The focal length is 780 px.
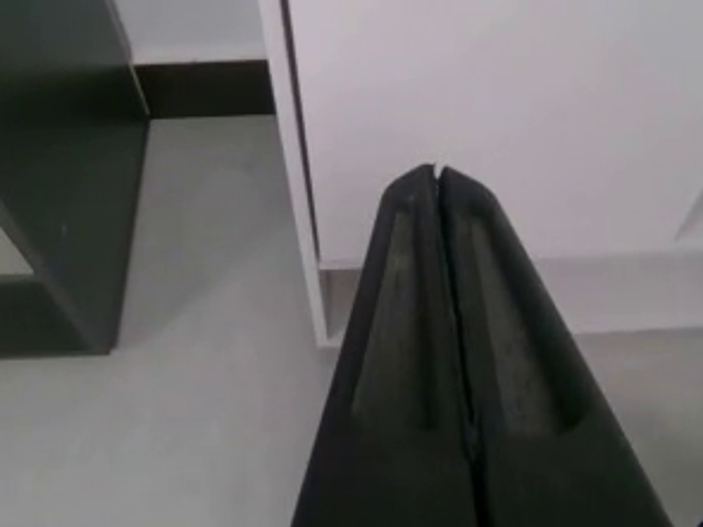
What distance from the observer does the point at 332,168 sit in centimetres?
36.4

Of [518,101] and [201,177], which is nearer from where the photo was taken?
[518,101]

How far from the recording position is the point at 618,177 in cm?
38.1

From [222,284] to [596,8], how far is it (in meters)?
0.354

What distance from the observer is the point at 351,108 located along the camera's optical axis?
33.0 centimetres

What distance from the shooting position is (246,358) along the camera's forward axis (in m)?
0.541

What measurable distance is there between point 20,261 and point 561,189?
0.293m

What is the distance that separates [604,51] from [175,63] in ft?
1.264

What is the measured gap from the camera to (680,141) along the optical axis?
14.13 inches

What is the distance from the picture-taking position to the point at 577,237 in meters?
0.428

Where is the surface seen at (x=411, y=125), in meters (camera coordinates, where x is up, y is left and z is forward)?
(0.061, -0.027, 0.340)

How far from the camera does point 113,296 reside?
21.39 inches

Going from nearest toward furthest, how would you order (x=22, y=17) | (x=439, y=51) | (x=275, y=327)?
(x=439, y=51), (x=22, y=17), (x=275, y=327)

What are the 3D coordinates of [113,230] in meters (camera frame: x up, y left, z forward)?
(0.023, 0.164, 0.546)

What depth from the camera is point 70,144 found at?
0.472 m

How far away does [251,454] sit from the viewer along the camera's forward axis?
51.1cm

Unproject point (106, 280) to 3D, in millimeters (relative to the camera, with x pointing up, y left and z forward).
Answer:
(-11, 163, 528)

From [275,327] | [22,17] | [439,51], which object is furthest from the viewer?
[275,327]

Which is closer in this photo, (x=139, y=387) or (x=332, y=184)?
(x=332, y=184)

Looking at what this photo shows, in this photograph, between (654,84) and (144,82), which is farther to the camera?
(144,82)

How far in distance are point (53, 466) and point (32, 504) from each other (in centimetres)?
2.5

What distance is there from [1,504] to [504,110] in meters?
0.395

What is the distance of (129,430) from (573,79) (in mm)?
362
